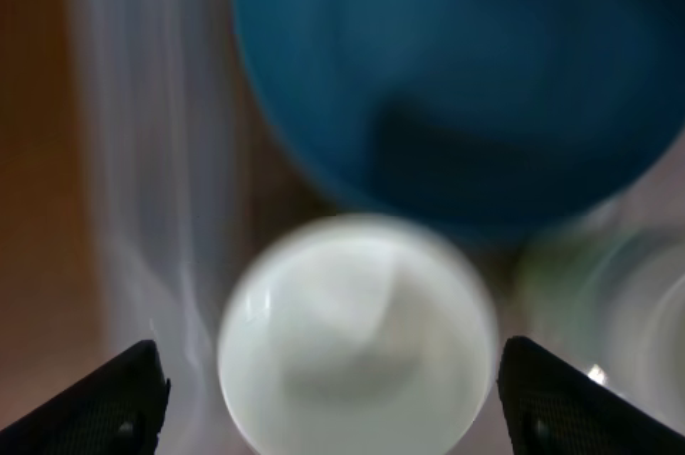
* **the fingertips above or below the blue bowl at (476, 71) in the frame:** Below
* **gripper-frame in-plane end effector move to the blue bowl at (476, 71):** Right 7.2 cm and up 2.7 cm
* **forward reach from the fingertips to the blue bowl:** 17.3 cm
